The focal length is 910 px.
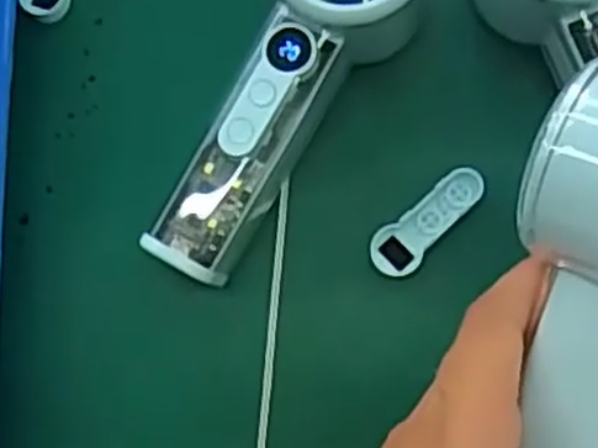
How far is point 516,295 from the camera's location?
248 mm

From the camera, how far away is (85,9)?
1.235ft

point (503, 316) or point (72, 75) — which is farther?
point (72, 75)

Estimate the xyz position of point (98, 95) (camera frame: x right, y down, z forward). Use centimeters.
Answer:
(-8.1, -5.1, 37.0)

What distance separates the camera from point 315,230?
1.143ft

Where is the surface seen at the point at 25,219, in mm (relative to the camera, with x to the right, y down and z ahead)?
(-108, -2, 363)

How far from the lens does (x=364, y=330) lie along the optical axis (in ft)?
1.127

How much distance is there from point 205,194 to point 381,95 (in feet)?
0.274

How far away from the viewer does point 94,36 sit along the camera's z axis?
376 mm

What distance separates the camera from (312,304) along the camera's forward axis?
0.346 m

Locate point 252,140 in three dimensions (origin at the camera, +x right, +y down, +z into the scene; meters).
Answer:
(-0.016, -0.029, 0.315)

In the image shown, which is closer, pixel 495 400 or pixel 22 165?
pixel 495 400

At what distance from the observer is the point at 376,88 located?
357mm

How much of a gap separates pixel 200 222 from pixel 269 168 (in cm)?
3.1

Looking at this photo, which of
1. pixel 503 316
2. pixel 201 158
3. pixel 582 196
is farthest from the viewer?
pixel 201 158

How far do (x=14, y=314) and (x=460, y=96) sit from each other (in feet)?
0.634

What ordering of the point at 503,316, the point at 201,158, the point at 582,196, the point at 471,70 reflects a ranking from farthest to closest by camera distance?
1. the point at 471,70
2. the point at 201,158
3. the point at 503,316
4. the point at 582,196

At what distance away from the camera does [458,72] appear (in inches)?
14.10

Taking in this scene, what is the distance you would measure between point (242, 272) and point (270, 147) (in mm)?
53

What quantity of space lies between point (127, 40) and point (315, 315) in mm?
137

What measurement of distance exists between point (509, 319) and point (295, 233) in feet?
0.401

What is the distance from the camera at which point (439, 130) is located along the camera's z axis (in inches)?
13.87

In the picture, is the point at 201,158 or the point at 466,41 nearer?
the point at 201,158
